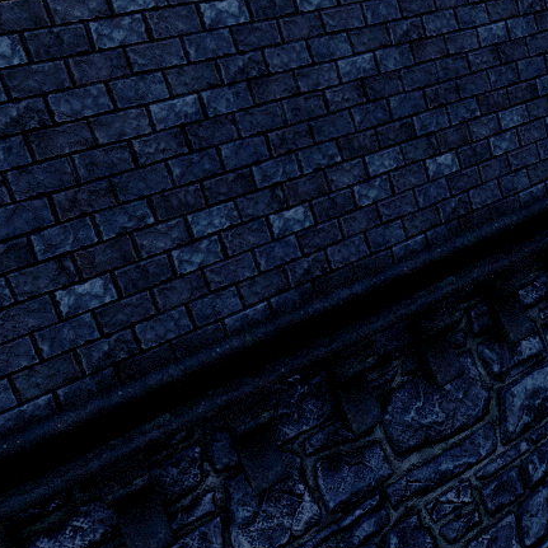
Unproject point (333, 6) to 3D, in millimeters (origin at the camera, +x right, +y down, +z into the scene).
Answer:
(435, -2020, 3122)

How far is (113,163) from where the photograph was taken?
2456mm

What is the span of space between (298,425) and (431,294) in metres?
1.61

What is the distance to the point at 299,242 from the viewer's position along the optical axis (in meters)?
3.03

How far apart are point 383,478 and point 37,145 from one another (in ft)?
13.2

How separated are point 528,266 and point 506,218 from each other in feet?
2.27

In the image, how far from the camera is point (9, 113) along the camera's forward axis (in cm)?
220

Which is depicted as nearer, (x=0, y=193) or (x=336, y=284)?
(x=0, y=193)

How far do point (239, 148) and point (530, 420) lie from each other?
4.42m

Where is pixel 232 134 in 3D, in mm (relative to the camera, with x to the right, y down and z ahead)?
(-301, -970, 2789)

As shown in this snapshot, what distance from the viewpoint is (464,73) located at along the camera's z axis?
12.1ft

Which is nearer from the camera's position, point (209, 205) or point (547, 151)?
point (209, 205)

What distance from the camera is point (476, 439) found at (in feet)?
14.8

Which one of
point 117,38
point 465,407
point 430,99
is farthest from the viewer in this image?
point 465,407

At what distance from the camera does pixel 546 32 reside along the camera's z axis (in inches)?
162

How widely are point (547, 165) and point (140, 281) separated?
154 inches

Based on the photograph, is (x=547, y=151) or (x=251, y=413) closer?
(x=251, y=413)

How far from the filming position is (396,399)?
4.06 m

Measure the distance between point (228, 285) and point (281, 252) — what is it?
1.54 ft

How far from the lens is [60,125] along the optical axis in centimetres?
232

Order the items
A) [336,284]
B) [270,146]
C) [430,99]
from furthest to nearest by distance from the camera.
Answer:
1. [430,99]
2. [336,284]
3. [270,146]

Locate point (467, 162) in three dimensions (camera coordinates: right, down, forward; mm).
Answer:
(1639, -968, 3710)

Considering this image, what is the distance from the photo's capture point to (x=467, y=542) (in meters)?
4.47
